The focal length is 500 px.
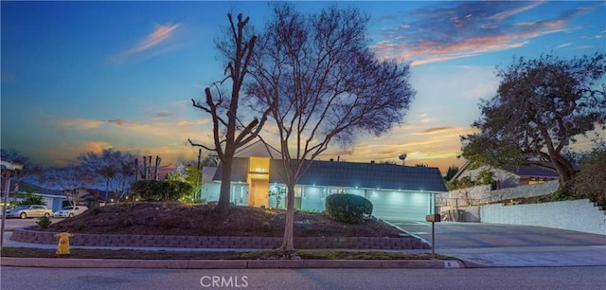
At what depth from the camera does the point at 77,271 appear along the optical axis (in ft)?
35.0

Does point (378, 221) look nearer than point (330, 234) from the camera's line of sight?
No

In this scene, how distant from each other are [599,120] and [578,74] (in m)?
2.65

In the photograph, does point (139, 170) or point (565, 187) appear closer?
point (565, 187)

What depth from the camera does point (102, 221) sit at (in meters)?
18.1

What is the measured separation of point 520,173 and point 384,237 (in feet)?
89.5

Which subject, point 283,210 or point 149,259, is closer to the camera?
point 149,259

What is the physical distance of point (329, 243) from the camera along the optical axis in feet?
55.4

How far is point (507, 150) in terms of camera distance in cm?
2766

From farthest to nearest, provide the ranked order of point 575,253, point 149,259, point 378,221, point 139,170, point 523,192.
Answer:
point 139,170 → point 523,192 → point 378,221 → point 575,253 → point 149,259

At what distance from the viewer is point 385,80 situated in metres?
14.6

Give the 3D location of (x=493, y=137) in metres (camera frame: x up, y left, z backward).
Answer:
(0.40, -10.85, -28.23)

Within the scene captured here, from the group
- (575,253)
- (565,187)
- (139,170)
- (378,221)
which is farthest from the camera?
(139,170)

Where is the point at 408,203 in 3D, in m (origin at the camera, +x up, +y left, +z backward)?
(-3.98, -7.21, -33.91)

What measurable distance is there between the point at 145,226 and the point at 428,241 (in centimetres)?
1062

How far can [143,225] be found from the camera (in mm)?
17609

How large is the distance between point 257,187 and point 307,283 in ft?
77.8

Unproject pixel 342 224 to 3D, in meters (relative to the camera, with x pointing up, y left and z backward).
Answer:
(-3.04, -1.51, -19.06)

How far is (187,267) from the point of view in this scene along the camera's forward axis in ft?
38.1

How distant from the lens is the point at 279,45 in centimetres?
1459

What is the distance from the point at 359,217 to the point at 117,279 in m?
11.3

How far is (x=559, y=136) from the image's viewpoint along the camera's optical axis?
26.9 meters

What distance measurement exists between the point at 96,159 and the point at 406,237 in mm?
40643
